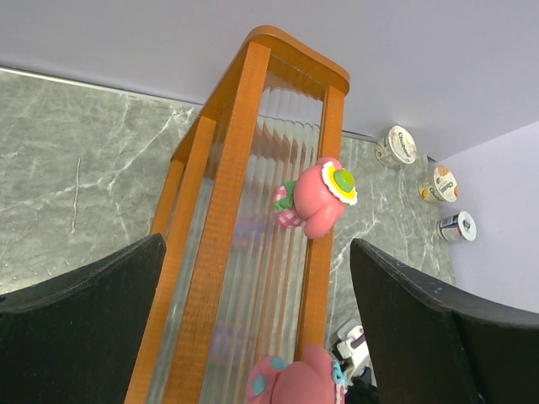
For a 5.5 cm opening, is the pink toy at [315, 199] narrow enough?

Yes.

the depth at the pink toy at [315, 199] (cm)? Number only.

21.3

